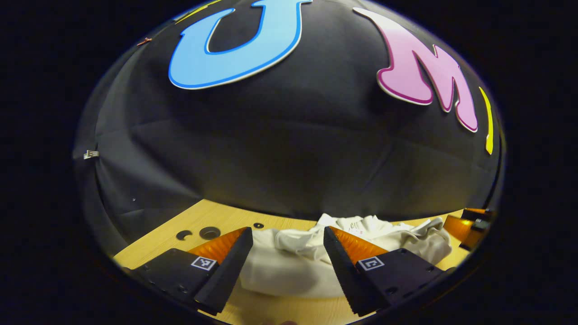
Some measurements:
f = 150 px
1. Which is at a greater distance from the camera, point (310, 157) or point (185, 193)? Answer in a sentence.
From the camera's viewpoint, the farther of point (310, 157) and point (185, 193) is point (185, 193).
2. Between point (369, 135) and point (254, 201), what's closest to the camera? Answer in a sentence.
Between point (369, 135) and point (254, 201), the one closer to the camera is point (369, 135).
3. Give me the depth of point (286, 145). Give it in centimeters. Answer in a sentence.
The camera sees point (286, 145) at a depth of 21.5 cm.
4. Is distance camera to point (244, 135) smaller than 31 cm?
yes
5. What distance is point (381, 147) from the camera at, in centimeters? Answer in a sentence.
From the lens, point (381, 147) is about 18.6 cm away.
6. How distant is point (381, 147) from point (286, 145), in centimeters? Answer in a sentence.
As the crow flies, point (286, 145) to point (381, 147) is 14.7 cm.
